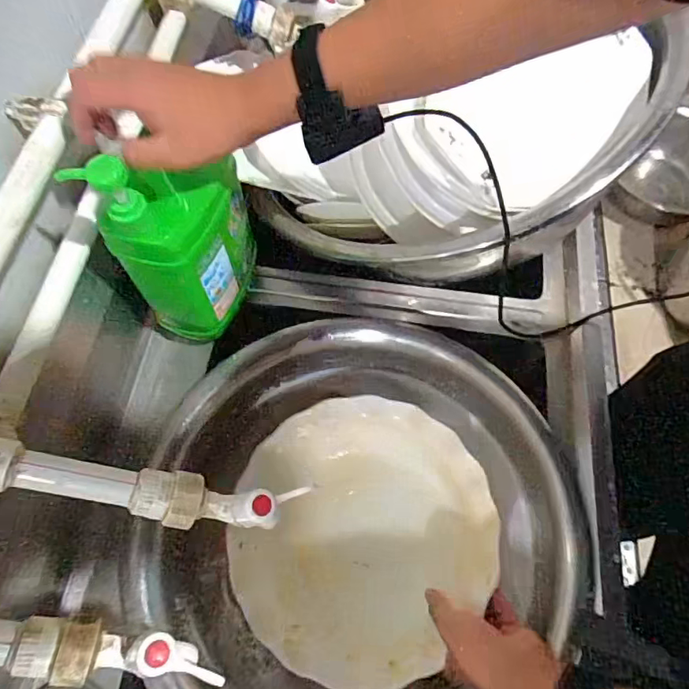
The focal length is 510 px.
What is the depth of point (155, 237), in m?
0.475
